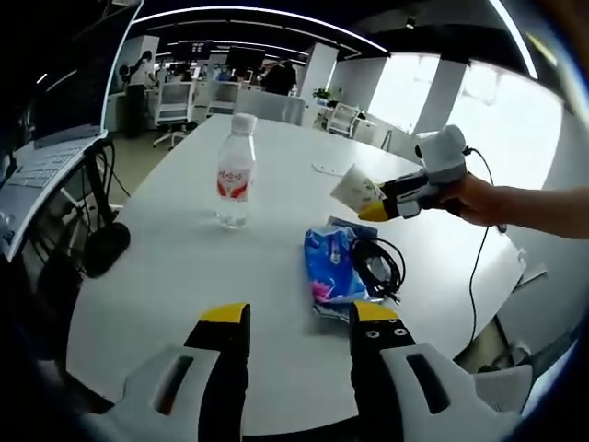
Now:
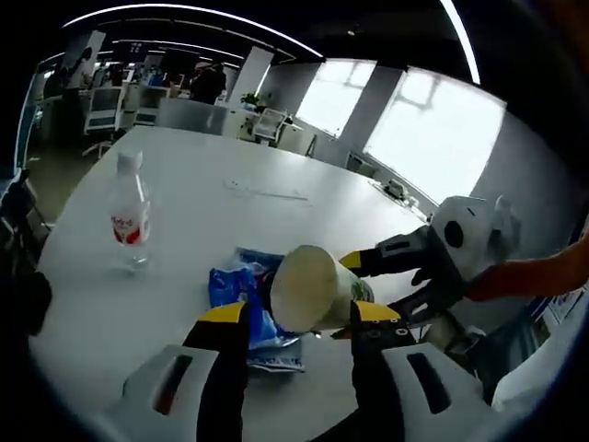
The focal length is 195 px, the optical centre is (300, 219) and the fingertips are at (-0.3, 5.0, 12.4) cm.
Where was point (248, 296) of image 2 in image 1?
[340, 257]
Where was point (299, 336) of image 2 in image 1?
[380, 300]
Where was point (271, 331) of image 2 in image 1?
[361, 287]
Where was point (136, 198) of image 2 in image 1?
[249, 156]
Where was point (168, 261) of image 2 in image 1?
[264, 223]
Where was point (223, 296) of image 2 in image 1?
[317, 256]
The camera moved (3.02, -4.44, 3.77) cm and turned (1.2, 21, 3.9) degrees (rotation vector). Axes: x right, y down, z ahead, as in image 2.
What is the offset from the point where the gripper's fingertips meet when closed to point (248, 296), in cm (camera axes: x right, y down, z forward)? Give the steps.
Same point in image 1: (340, 257)
Lens distortion: too large to triangulate
Depth by eye ≈ 24.9 cm
Right of the camera ≈ -7.3 cm
Down from the camera ≈ 10.6 cm
From the fingertips = (right, down, depth) - fingertips = (-7.3, 10.6, 24.9) - (-0.3, 5.0, 12.4) = (-7.0, 5.6, 12.5) cm
Between the fingers? no
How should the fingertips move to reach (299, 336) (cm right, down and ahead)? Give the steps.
Same point in image 1: (380, 300)
Lens distortion: too large to triangulate
Depth by eye ≈ 23.6 cm
Right of the camera ≈ -0.1 cm
Down from the camera ≈ 16.3 cm
From the fingertips = (right, down, depth) - fingertips = (-0.1, 16.3, 23.6) - (-0.3, 5.0, 12.4) = (0.2, 11.3, 11.2) cm
Between the fingers? no
